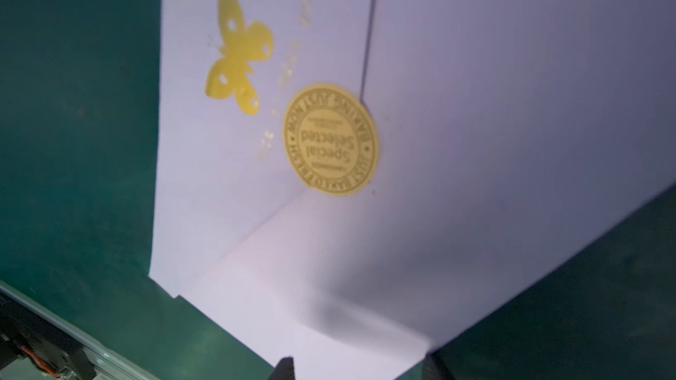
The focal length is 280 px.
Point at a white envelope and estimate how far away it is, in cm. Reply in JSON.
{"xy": [548, 102], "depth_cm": 5.2}
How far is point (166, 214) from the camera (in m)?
0.11
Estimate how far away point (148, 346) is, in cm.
18.3
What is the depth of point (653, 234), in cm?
5.5
